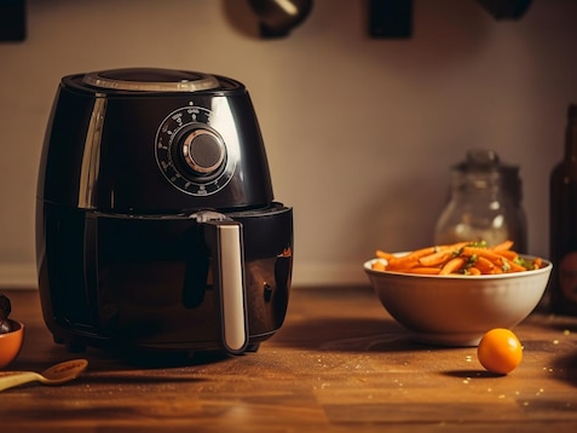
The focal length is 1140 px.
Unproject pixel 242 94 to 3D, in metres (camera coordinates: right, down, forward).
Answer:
(-0.05, -0.13, 1.25)

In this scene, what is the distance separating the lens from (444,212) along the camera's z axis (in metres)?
1.75

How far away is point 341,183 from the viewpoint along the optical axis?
1.83 meters

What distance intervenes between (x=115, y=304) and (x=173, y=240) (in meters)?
0.09

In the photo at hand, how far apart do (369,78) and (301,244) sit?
29 cm

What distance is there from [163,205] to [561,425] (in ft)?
1.47

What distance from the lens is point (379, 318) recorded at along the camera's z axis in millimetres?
1546

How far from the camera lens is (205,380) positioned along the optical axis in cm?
117

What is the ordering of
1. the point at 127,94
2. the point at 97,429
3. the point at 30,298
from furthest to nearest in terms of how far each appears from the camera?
the point at 30,298, the point at 127,94, the point at 97,429

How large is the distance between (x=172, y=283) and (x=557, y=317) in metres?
0.63

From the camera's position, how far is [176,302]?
3.82 ft

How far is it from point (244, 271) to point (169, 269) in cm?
8

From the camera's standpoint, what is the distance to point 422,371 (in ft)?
3.99

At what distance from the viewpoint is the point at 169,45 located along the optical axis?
178cm

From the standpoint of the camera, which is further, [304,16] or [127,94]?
[304,16]

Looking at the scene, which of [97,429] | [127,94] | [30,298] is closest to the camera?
[97,429]

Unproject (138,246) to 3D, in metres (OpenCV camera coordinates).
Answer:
(-0.15, 0.03, 1.15)

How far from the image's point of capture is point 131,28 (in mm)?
1773

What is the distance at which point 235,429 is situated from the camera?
0.99 meters

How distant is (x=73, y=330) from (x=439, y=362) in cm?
40

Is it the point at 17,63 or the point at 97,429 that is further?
the point at 17,63

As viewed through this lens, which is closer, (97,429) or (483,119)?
(97,429)

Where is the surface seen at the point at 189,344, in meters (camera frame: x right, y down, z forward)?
(-0.10, 0.13, 1.18)
